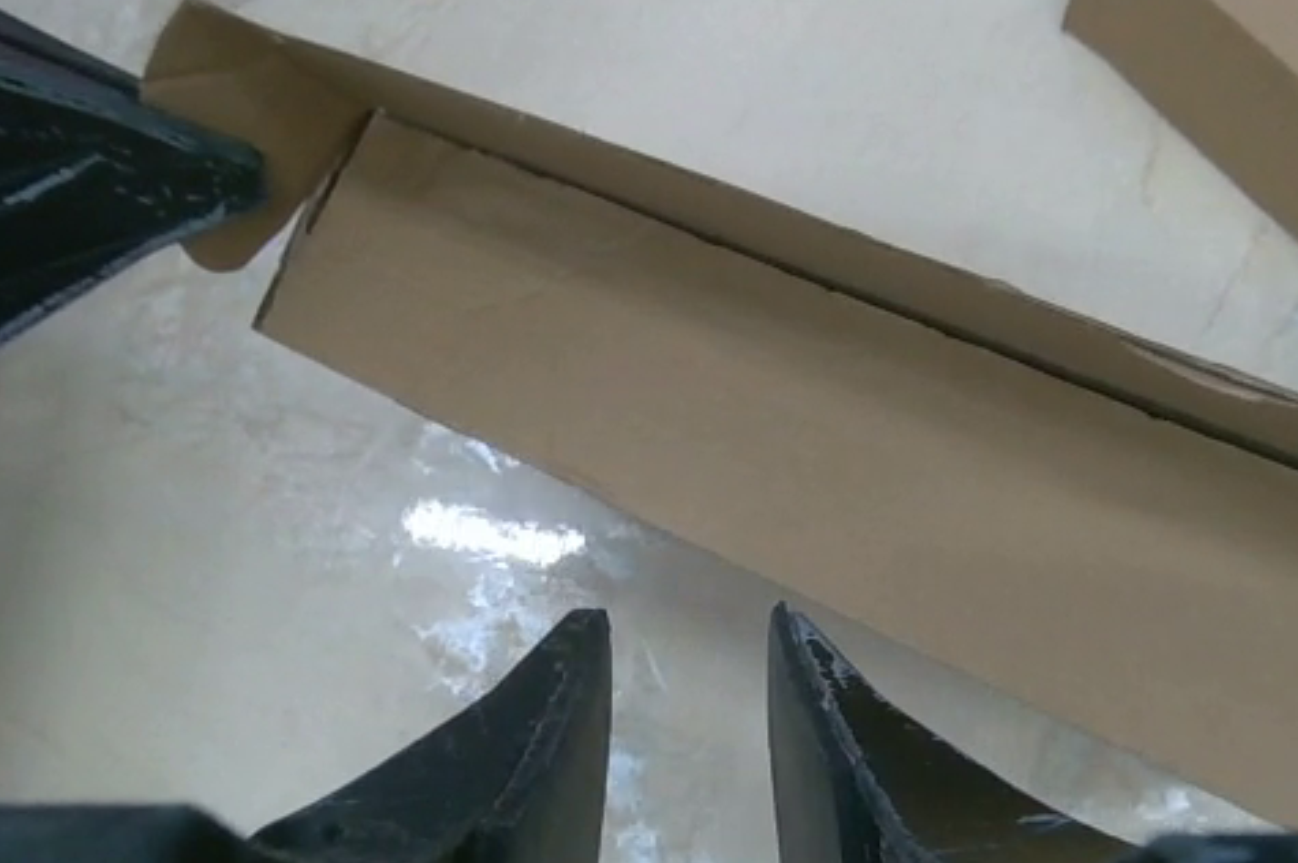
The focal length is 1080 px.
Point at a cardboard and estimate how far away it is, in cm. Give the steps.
Pixel: (1239, 580)
Endpoints: (780, 580), (900, 252)
Size in pixels = sqrt((900 - 780)^2 + (580 - 252)^2) = 349 px
Real size ≈ 6.7 cm
Depth = focal length * real size / size in pixels = 1080 * 6.7 / 349 = 20.7 cm
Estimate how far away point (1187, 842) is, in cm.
3.3
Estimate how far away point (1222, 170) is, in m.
0.39
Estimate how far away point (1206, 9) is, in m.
0.34
